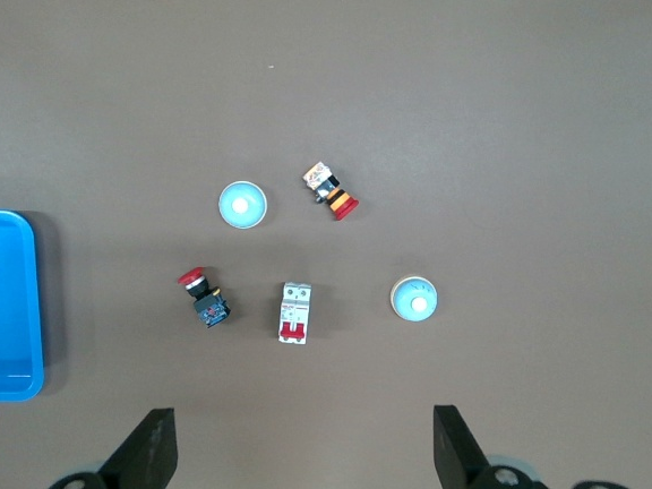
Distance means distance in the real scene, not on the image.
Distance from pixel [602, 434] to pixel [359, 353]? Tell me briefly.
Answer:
Straight line: 40.1 cm.
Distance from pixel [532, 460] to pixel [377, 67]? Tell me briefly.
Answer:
Straight line: 62.6 cm.
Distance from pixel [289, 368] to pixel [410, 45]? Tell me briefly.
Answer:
Straight line: 47.6 cm.
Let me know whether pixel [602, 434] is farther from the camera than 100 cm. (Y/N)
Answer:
N
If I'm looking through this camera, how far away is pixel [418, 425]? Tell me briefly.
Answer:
About 64.8 cm.
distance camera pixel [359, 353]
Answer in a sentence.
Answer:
That's 63.3 cm.
